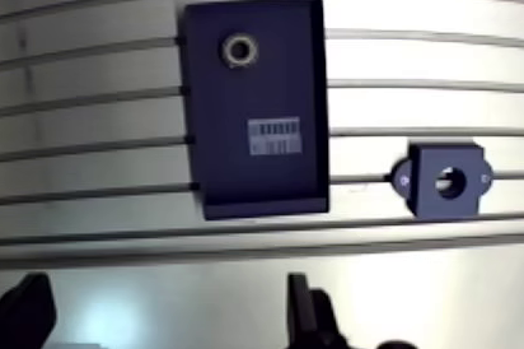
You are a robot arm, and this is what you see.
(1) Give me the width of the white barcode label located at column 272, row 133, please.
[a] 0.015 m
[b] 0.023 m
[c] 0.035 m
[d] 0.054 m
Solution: [c]
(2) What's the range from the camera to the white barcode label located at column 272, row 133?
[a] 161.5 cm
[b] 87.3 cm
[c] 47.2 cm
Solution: [c]
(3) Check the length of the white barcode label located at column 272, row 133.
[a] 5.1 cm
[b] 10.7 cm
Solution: [a]
